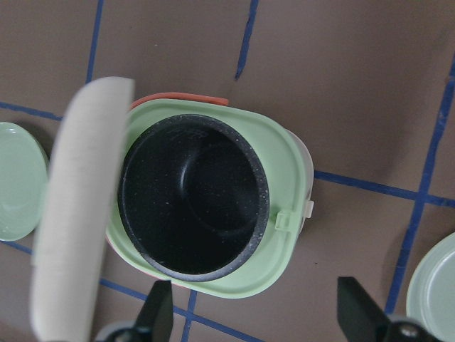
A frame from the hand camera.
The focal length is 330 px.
What's the remaining forward stroke to the black inner pot at column 188, row 206 in inches? Round it. Tell me briefly.
Roughly 9 inches ahead of the tips.

Is the black inner pot at column 188, row 206 to the gripper's left or to its right? Tell me briefly.
For the black inner pot at column 188, row 206, it's left.

